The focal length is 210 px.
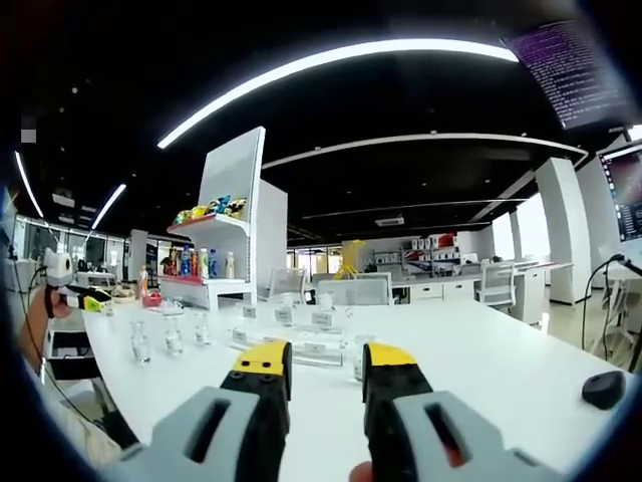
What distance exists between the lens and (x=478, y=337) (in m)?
0.43

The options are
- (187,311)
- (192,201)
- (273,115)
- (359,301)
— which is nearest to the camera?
(187,311)

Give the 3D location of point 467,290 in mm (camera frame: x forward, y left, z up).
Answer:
(2076, -1628, -576)

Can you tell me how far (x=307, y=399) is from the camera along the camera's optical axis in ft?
0.90

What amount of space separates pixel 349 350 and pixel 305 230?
534.3 cm

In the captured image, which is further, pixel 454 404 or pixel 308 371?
pixel 308 371

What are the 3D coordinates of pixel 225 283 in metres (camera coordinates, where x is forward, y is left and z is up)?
(1.085, 0.597, -0.237)

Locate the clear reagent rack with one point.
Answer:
(301, 336)

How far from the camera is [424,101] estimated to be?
79.44 inches

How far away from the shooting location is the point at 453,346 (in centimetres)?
42.1

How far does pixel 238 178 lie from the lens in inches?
56.91

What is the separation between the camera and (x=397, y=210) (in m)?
5.34

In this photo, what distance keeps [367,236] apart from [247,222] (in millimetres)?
4951

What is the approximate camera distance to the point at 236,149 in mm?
1518

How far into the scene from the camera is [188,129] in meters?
1.78

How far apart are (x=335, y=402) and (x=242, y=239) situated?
1.25 meters

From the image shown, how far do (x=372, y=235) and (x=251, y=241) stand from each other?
4.94 m

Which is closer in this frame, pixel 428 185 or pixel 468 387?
pixel 468 387
